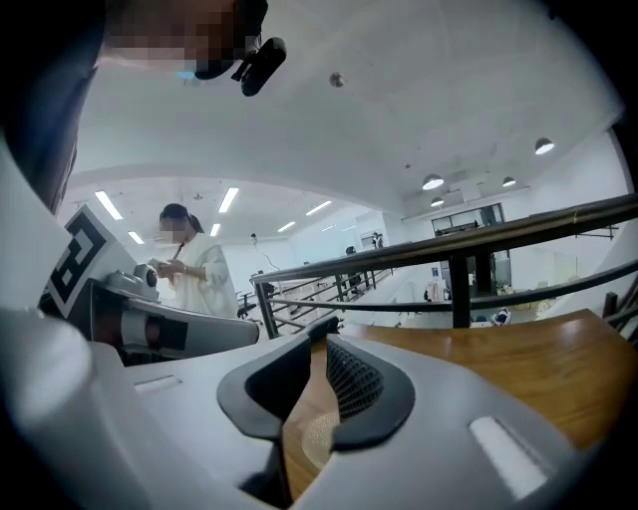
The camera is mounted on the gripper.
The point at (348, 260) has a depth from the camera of 0.63m.
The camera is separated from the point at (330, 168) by 2.32m.
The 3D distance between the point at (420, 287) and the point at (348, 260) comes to 6.44m.
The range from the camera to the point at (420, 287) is 5.51m.
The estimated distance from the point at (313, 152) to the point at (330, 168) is 0.40m.
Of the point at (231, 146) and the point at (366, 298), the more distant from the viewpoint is the point at (366, 298).
